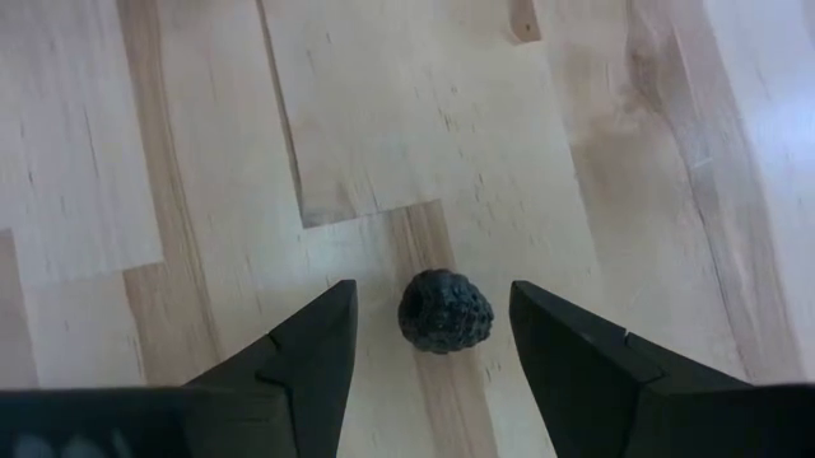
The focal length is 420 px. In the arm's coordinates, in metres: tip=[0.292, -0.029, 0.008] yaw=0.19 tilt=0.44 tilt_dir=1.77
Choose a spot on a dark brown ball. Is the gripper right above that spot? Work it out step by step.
Dark brown ball: pixel (446, 312)
Where the gripper would land: (445, 297)
Offset right in the image ≈ 0.000 m
Offset up in the image ≈ -0.004 m
Image right, in the arm's axes = (cos(yaw), sin(yaw)) = (cos(0.19), sin(0.19)) = (0.982, 0.189)
Image up, in the arm's axes = (-sin(yaw), cos(yaw)) = (-0.189, 0.982)
Move = offset right × image right + offset up × image up = 0.000 × (0.982, 0.189) + (-0.004) × (-0.189, 0.982) = (0.001, -0.004) m
New position = tip + move = (0.292, -0.029) + (0.001, -0.004) = (0.293, -0.033) m
Distance to move = √(0.001² + (-0.004)²) = 0.004 m
Lined up (within 0.02 m)? 0.004 < 0.02, so yes
